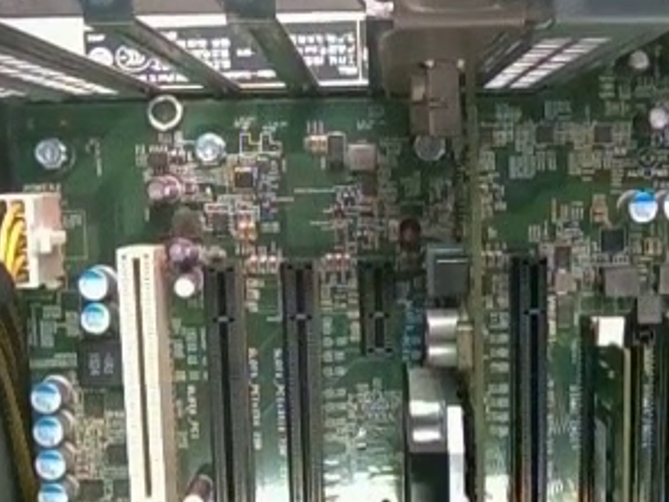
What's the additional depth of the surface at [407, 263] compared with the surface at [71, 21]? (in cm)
10.3 cm.

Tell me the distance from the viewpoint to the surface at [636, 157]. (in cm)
23.6 cm.

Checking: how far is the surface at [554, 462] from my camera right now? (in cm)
24.2 cm.

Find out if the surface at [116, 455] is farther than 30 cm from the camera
No.

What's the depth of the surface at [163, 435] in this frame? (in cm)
23.7 cm.

